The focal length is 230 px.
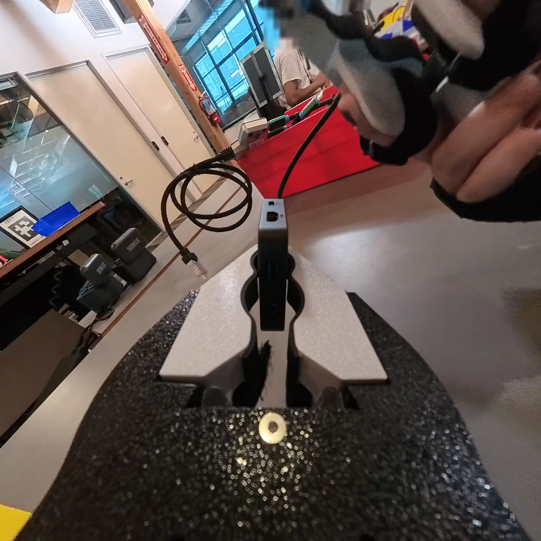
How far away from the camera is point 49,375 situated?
0.388 meters

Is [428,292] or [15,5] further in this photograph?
[15,5]

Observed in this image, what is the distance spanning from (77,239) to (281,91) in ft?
5.622

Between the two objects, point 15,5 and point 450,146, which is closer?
point 450,146

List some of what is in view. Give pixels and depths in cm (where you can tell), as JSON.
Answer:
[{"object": "seated person", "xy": [295, 79], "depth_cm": 175.6}, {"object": "red table", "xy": [316, 158], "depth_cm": 34.9}, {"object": "grey switch", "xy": [272, 234], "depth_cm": 9.8}, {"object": "coiled black cable", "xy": [204, 199]}, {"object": "grey table", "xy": [410, 292], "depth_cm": 16.9}, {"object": "thin black lead", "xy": [304, 146], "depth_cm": 22.7}]

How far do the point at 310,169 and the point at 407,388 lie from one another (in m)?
0.363

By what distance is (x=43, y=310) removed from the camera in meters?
1.272

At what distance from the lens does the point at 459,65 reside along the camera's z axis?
0.095 metres

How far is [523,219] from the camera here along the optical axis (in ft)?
0.361

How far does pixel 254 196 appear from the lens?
527 millimetres

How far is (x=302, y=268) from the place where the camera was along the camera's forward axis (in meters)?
0.109

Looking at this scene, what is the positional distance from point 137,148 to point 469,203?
15.739ft

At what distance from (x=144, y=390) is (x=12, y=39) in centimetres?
489.4

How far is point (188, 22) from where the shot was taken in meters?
4.184

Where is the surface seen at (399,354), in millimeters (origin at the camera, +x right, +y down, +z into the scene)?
(40, 26, 70)

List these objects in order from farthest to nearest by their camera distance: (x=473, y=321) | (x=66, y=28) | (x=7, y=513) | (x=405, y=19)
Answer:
(x=66, y=28) → (x=405, y=19) → (x=7, y=513) → (x=473, y=321)

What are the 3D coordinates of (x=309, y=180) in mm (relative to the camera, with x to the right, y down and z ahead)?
(65, -152, 382)

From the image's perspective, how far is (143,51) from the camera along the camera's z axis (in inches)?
155.30
